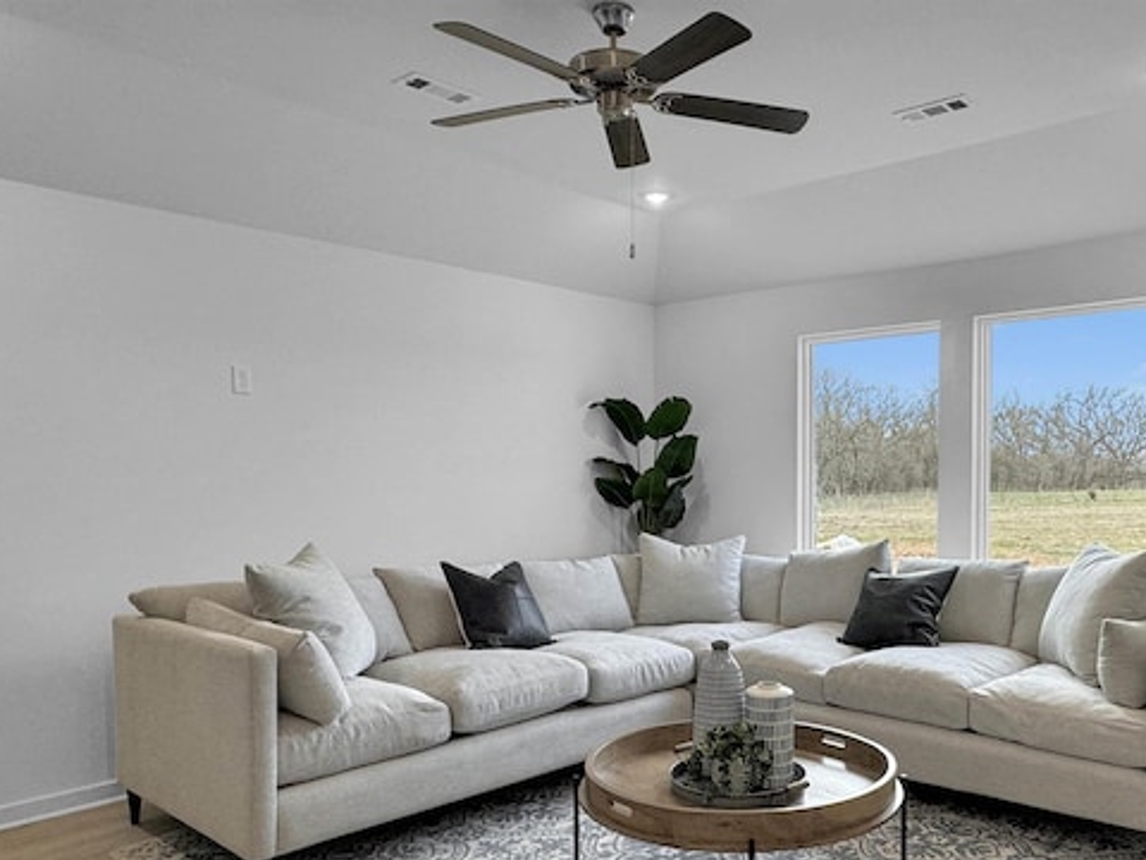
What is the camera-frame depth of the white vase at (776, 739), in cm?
276.8
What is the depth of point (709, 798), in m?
2.671
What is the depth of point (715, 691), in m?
2.914
